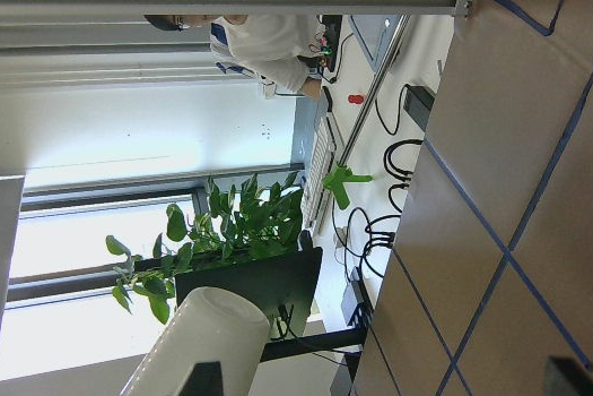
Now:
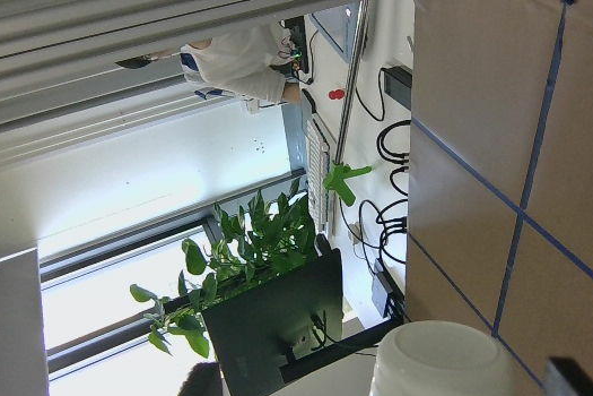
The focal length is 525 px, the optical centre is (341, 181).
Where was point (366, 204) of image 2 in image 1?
[358, 211]
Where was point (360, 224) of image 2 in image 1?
[348, 230]
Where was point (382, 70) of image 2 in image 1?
[406, 86]
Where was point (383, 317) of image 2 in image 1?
[347, 325]
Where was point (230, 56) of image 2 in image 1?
[261, 37]
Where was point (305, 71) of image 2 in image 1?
[330, 70]
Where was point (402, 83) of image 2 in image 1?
[423, 103]
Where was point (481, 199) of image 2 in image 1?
[472, 232]
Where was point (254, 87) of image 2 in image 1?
[277, 73]
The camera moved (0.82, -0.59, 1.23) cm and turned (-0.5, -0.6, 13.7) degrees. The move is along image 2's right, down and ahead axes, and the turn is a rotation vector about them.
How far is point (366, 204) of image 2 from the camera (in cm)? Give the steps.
Match in image 1: (358, 211)
Lens distortion: small
Corrected for the turn = (358, 211) rotated by (0.5, 0.6, -13.7) degrees = (370, 201)
Parallax in x = 370 − 366 = 4 px, too small to triangulate
Depth by eye ≈ 128.0 cm
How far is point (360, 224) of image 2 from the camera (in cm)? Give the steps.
Match in image 1: (348, 230)
Lens distortion: small
Corrected for the turn = (348, 230) rotated by (0.5, 0.6, -13.7) degrees = (364, 222)
Parallax in x = 364 − 360 = 4 px, too small to triangulate
Depth by eye ≈ 135.7 cm
